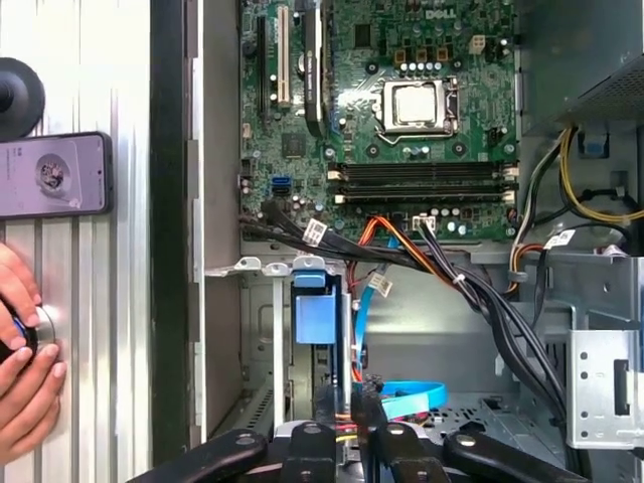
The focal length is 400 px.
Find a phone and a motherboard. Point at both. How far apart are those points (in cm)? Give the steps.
Phone: at (52, 175), depth ≈ 38.2 cm
Motherboard: at (378, 111), depth ≈ 35.3 cm
Gap in the image plane ≈ 31.6 cm
Depth gap = 38.2 - 35.3 = 2.9 cm
Straight-line distance = √(gap in the image plane² + depth gap²) = √(31.6² + 2.9²) = 31.7 cm
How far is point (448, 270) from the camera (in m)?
0.295
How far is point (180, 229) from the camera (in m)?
0.205
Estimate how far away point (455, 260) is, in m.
0.358
